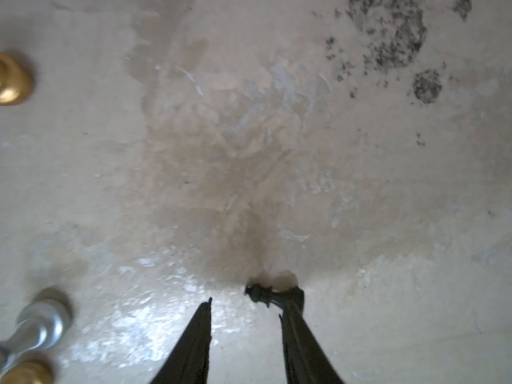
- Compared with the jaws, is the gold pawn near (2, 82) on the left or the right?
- Easy: left.
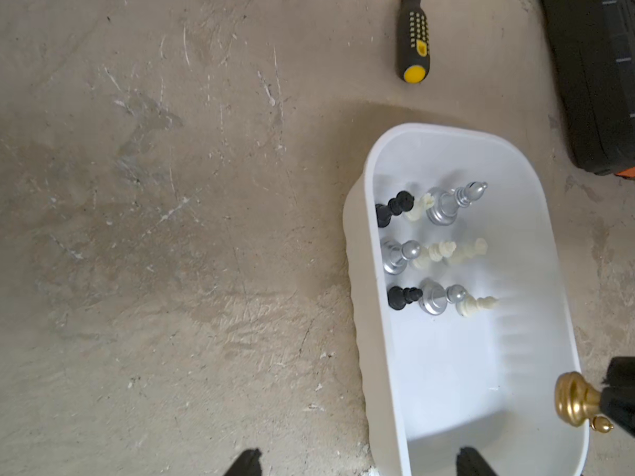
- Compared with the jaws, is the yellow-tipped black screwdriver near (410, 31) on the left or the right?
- Easy: right.
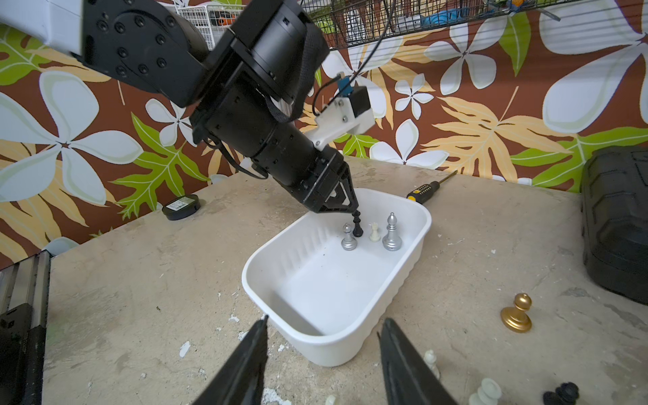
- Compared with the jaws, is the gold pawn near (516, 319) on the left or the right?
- Easy: right.
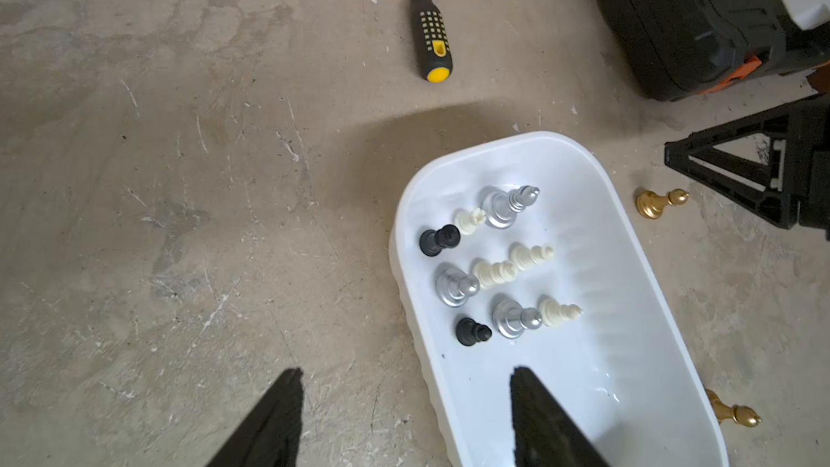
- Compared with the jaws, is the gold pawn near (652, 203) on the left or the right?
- Easy: right.
